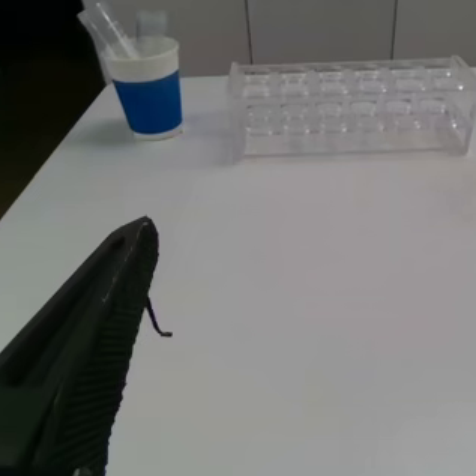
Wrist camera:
What is the maximum extent of the blue-and-white paper cup (cm)? Roughly is fine.

10 cm

what is distance of the blue-and-white paper cup to the camera
Use cm. Roughly is fine.

48 cm

Set the gripper width for the blue-and-white paper cup: how wide is it (cm)? Roughly is fine.

6 cm

